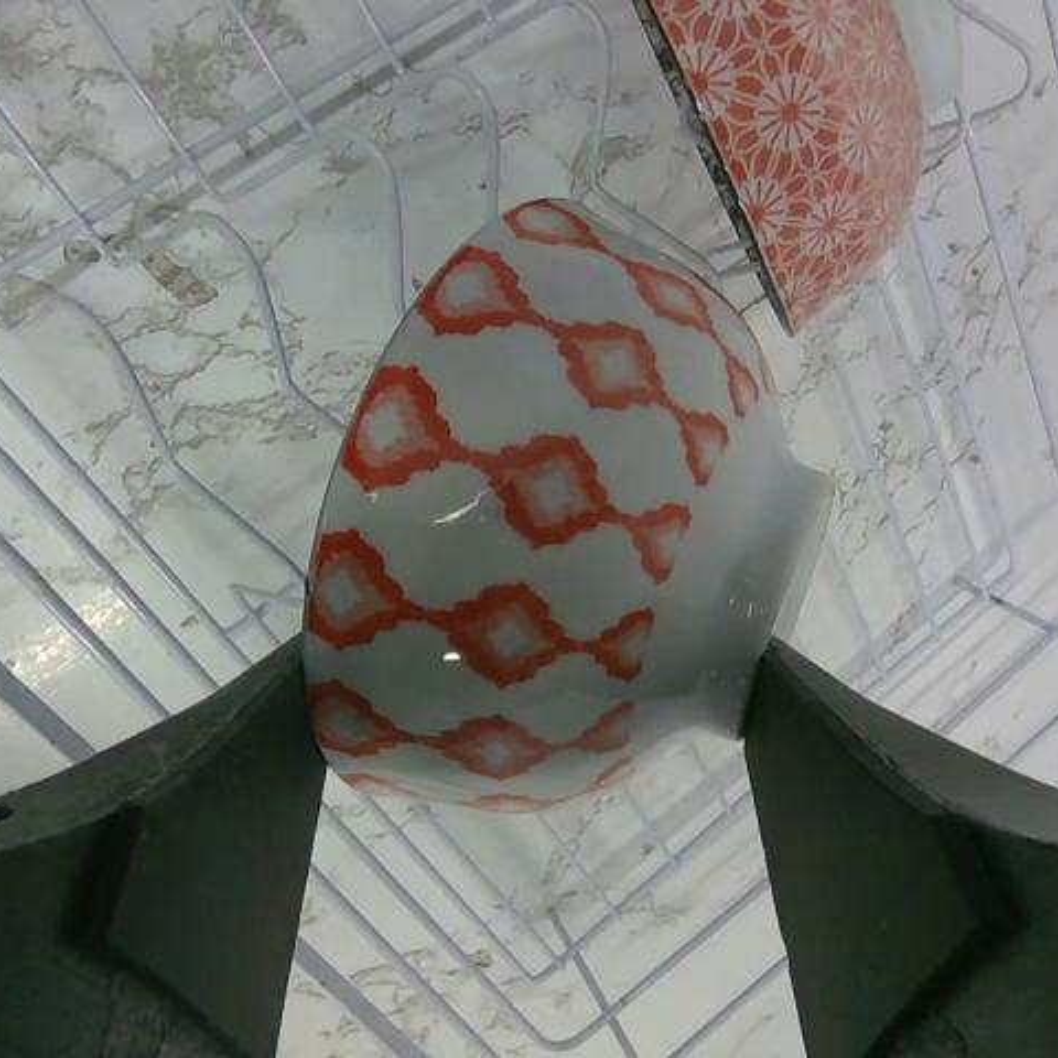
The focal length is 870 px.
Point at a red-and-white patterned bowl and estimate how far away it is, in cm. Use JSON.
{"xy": [567, 516], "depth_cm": 11.6}
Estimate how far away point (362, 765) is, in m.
0.13
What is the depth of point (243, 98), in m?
0.24
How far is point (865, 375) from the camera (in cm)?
34.4
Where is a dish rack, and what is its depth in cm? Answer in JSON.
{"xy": [558, 931], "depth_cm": 36.2}
